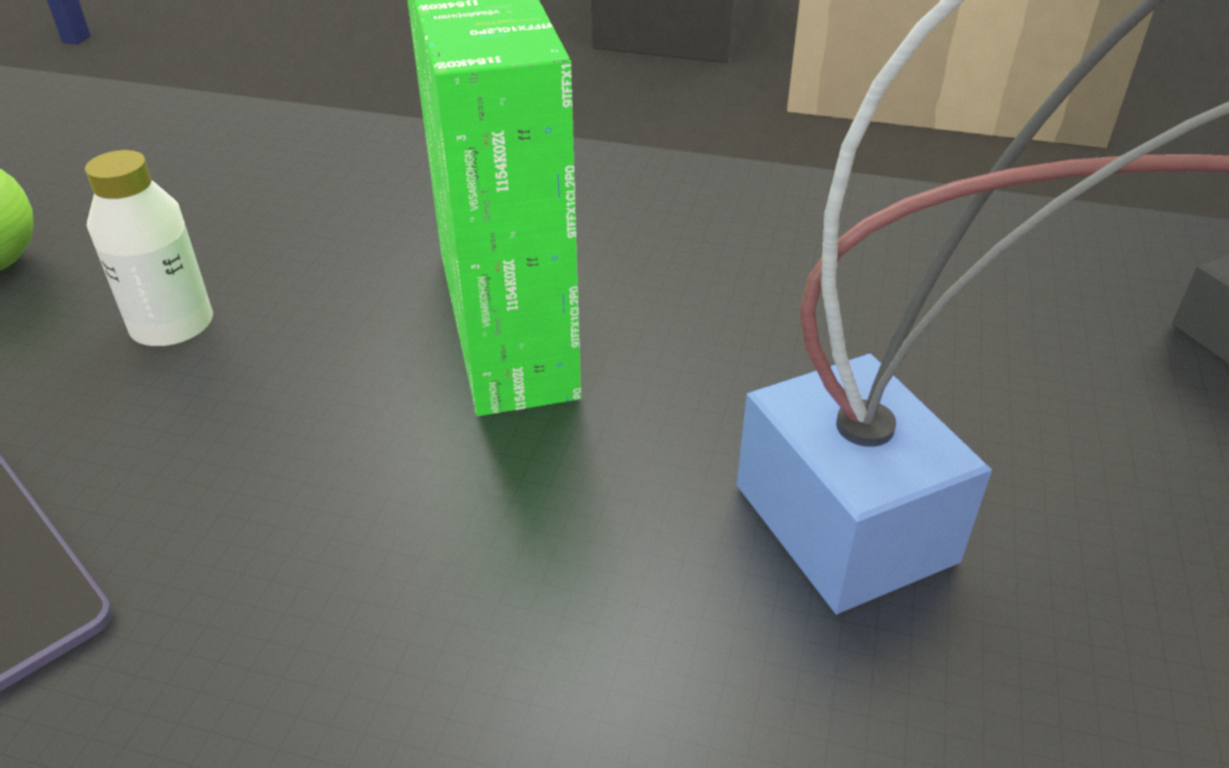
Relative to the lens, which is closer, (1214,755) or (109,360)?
(1214,755)

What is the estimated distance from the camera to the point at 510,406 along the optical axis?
0.554 m

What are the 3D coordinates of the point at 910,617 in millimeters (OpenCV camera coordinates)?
(131, 103, 453)

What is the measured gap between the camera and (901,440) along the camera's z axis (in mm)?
446

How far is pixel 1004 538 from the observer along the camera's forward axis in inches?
19.21

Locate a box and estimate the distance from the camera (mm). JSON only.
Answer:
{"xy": [503, 193], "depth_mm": 470}

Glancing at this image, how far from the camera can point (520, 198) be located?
0.474 metres

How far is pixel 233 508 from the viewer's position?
0.503 meters

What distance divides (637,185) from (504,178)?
287mm

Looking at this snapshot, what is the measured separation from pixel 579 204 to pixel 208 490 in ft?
1.072

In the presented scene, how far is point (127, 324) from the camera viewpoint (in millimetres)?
599

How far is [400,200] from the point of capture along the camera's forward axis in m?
0.726

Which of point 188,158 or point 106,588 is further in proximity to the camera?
point 188,158

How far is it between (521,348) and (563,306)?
32 millimetres

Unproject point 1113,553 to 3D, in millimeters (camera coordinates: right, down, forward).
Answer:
(234, 79, 481)

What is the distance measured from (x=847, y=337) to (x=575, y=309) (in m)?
0.178

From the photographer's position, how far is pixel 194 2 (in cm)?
291.9

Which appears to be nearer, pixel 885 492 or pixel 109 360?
pixel 885 492
